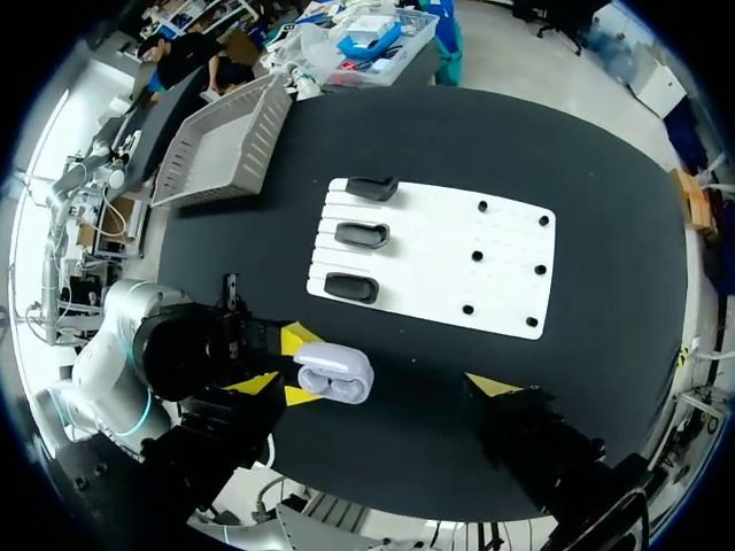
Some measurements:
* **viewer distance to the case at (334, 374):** 6 inches
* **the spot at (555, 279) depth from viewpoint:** 9 inches
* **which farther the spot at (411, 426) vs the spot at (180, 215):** The spot at (180, 215)
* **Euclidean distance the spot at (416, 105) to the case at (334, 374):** 15 inches
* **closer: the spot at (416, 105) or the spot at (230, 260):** The spot at (416, 105)
